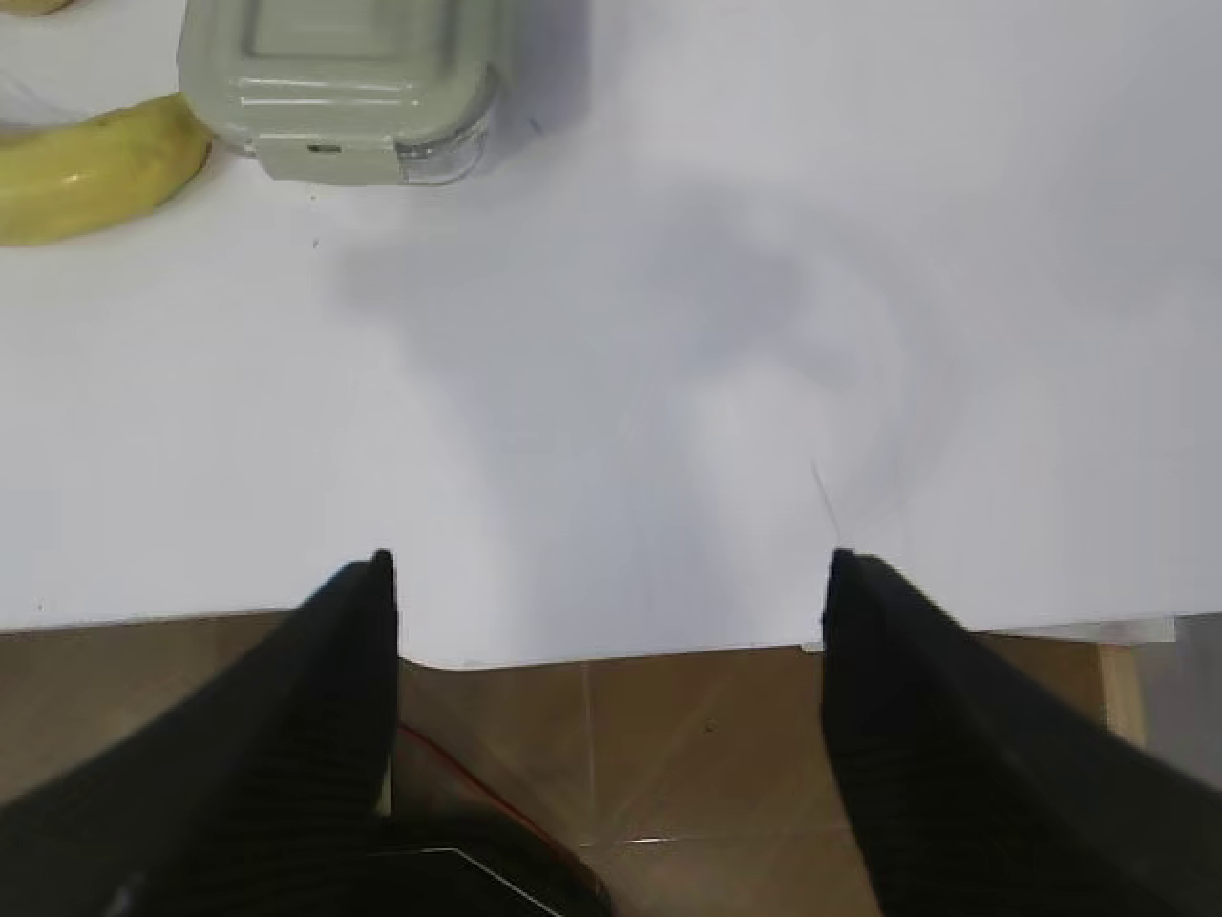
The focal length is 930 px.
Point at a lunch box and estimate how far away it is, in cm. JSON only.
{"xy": [346, 79], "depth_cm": 29.4}
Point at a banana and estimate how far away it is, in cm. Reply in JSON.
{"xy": [96, 163], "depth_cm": 32.0}
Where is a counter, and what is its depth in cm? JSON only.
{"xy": [764, 287], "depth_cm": 34.2}
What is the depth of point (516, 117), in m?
0.360
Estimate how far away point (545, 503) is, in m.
0.324
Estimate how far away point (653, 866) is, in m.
1.040
